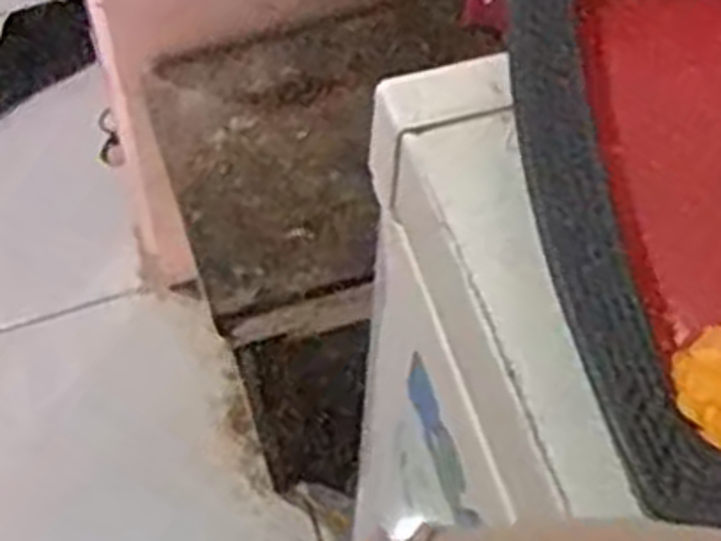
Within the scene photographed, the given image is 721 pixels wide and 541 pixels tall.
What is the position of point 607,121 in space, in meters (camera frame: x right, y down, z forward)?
(0.085, -0.052, 0.397)

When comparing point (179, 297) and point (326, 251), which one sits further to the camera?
point (179, 297)

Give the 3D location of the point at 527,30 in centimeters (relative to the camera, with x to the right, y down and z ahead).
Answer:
(5.8, -8.4, 39.3)

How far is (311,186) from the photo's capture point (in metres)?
0.905

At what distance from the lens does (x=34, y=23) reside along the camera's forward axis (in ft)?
4.683

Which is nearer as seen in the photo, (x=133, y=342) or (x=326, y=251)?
(x=326, y=251)

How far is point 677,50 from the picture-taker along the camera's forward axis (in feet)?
1.334

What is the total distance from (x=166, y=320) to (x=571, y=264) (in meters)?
0.998

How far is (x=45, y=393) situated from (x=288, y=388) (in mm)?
433

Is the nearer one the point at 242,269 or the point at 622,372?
the point at 622,372

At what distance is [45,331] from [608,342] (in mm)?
1076

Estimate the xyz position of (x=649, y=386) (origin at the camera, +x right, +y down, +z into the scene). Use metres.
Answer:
(0.083, 0.033, 0.336)

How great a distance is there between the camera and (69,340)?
1315 millimetres

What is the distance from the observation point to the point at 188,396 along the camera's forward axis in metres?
1.281

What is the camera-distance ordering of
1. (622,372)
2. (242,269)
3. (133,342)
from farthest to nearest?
(133,342) → (242,269) → (622,372)

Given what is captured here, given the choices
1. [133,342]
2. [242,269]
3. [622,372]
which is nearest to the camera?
[622,372]

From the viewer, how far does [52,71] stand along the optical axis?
4.690ft

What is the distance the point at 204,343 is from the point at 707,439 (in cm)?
100.4

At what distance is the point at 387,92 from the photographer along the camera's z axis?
416 mm

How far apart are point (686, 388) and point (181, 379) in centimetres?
100.1

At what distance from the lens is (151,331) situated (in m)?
1.308

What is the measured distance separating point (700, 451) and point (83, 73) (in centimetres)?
123.5

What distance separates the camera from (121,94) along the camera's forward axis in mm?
1005
